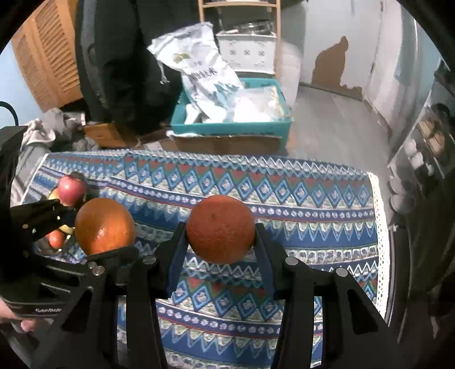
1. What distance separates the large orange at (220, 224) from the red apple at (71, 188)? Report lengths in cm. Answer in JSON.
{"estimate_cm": 35.2}
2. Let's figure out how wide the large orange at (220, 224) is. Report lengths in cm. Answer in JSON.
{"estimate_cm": 4.2}
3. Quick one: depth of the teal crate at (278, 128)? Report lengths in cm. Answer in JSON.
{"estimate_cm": 46.2}
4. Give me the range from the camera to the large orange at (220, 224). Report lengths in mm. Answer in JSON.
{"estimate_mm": 95}
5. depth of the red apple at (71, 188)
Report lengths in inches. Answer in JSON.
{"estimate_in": 10.5}
